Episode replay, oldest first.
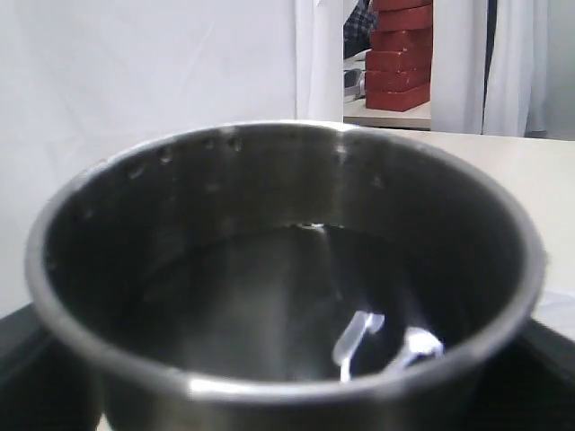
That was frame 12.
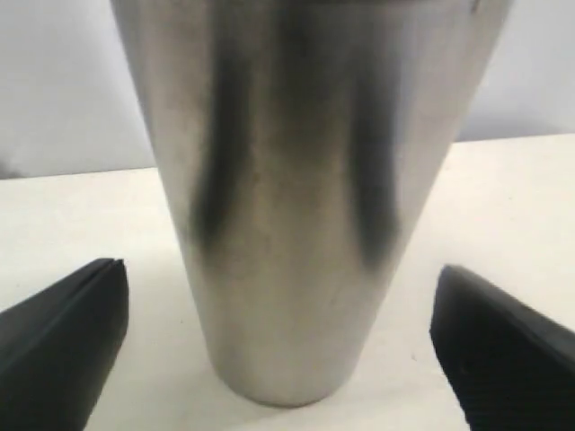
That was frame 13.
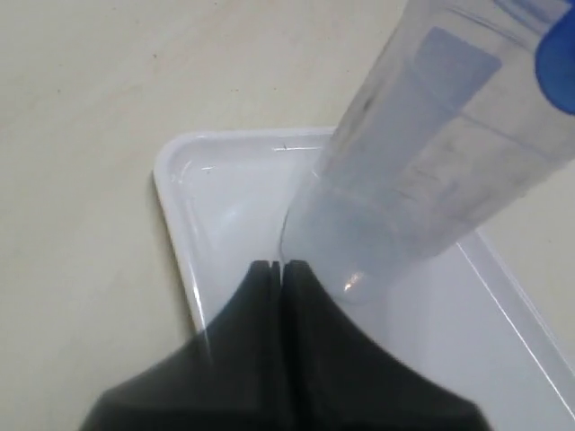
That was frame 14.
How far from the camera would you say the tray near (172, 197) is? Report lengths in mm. 226 millimetres or so.
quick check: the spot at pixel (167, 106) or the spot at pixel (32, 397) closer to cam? The spot at pixel (32, 397) is nearer.
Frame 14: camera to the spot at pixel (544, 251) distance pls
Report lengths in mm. Around 304 millimetres.
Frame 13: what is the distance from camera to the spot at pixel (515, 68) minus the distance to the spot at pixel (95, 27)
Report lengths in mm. It's 73 millimetres deeper.
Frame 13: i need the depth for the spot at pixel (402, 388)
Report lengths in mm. That's 169 millimetres.
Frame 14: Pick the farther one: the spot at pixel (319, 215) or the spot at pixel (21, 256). The farther one is the spot at pixel (319, 215).
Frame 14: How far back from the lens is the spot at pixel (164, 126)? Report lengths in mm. Approximately 259 millimetres.
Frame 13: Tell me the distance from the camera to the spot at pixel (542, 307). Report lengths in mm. The depth is 202 millimetres.
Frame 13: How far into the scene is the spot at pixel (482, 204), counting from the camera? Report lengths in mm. 263 millimetres from the camera.
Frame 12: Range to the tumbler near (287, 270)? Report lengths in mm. It's 137 millimetres away.
